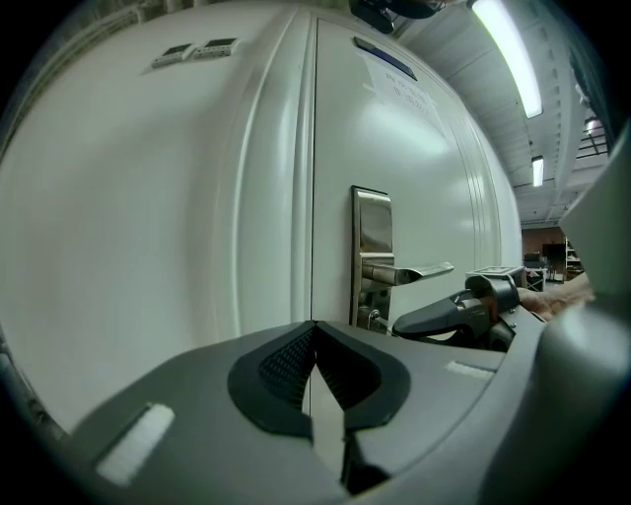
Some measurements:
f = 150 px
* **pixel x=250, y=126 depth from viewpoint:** 0.143 m.
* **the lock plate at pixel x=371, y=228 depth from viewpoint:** 0.207 m.
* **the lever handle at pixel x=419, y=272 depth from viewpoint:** 0.152 m.
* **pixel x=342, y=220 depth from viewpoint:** 0.203 m.
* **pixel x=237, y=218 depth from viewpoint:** 0.143 m.
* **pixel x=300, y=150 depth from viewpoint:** 0.178 m.
